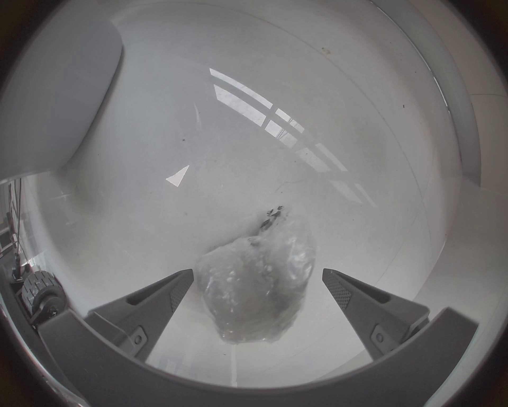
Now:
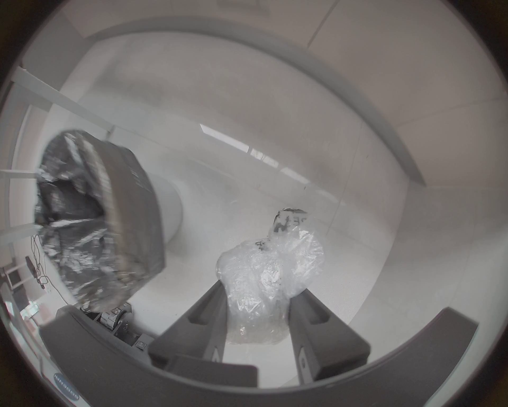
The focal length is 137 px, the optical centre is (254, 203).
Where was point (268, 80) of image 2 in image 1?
out of view
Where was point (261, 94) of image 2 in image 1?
out of view
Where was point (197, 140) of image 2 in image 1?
out of view
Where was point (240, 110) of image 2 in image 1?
out of view
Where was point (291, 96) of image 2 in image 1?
out of view
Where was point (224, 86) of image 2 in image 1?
out of view
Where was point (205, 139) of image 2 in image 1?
out of view
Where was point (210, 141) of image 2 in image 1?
out of view
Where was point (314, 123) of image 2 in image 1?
out of view
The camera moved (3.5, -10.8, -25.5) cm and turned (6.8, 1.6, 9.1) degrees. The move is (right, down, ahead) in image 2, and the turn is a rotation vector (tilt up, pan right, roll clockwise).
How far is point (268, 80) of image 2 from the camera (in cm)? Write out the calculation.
In image 1: out of view, so can't triangulate
Depth by eye ≈ 32.4 cm
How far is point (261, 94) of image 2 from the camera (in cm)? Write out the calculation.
In image 1: out of view, so can't triangulate
Depth by eye ≈ 32.6 cm
